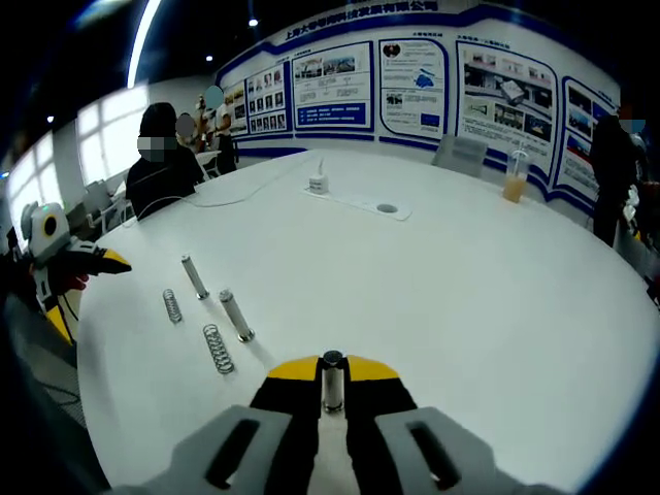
Point <505, 173> appears at a camera distance of 1331 millimetres.
From the viewpoint of this photo, point <335, 336> is 187 millimetres away.
The real-world distance between point <441, 350> and point <487, 276> is approximately 145 millimetres.
The camera sees point <157, 250> at a depth of 318 millimetres.
A straight line from point <475, 206> to point <296, 228> would be 430 millimetres long.
Point <487, 276> has a depth from the camera of 242 millimetres.
Point <296, 228> has a depth from the camera of 355 millimetres.
As far as I can tell, point <441, 350> is 167 millimetres from the camera.
